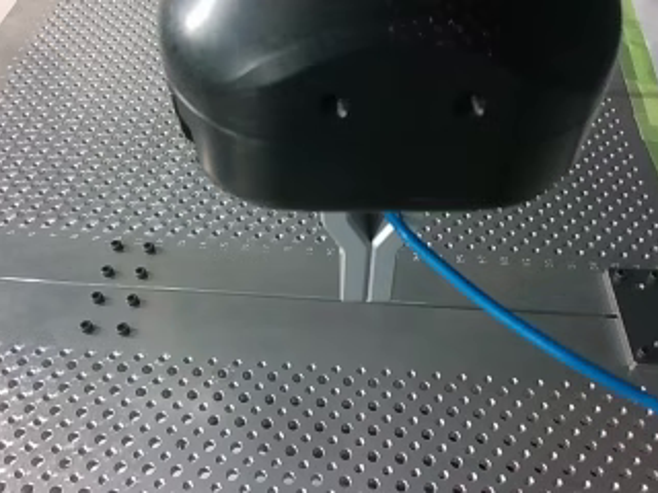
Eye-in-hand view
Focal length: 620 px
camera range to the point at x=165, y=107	71.5 centimetres
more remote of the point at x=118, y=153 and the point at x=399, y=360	the point at x=118, y=153
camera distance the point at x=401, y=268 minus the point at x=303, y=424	10.3 centimetres
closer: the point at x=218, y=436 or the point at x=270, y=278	the point at x=218, y=436
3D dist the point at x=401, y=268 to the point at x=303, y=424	17.6 centimetres
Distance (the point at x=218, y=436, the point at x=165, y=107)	40.8 centimetres
